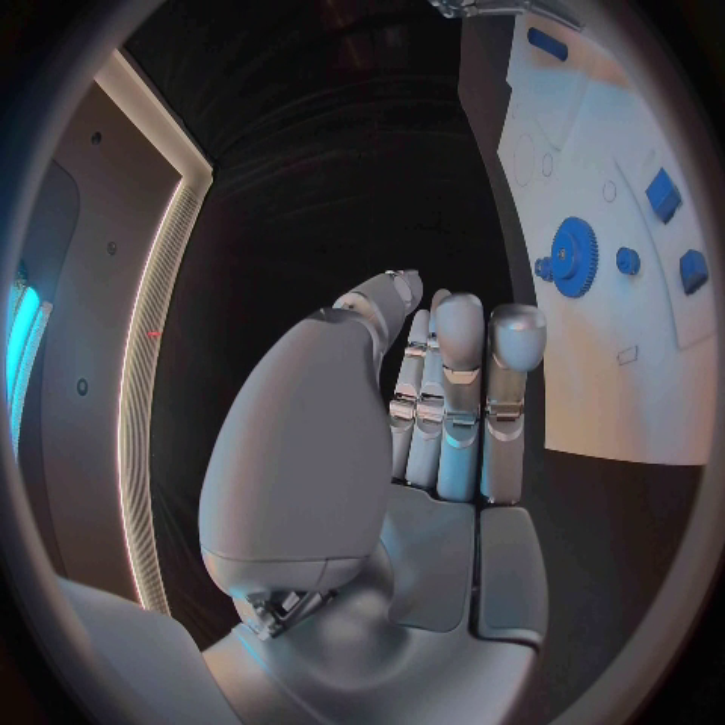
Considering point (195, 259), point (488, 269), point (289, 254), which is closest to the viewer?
point (488, 269)

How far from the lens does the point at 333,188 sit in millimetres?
781

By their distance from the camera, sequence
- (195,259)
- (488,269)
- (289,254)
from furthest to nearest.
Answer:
(195,259)
(289,254)
(488,269)

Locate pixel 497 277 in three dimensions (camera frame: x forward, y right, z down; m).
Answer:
(0.592, 0.451, -0.237)

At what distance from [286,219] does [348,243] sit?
36.1 cm

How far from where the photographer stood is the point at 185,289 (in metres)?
0.987

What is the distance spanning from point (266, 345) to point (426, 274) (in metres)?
0.645

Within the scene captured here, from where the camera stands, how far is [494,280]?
597 millimetres

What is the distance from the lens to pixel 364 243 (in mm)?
718

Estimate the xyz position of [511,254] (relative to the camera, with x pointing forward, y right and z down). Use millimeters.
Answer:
(269, 239, -144)

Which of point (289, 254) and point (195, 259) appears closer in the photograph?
point (289, 254)

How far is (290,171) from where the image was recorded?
86.4cm

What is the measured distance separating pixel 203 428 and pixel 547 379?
1.260 meters

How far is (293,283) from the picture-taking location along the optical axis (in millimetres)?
773

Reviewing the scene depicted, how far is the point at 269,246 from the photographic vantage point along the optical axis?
2.731ft

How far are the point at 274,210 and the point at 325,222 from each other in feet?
1.093

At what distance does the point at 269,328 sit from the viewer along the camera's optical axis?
781 mm

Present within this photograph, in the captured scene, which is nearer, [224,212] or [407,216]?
[407,216]

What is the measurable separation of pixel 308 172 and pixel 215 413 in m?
1.049

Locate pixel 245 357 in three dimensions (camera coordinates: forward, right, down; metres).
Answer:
(0.801, -0.522, -0.022)

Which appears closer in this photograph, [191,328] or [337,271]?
[337,271]

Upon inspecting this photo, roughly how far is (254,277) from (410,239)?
0.693 metres

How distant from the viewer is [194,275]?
97.7 centimetres
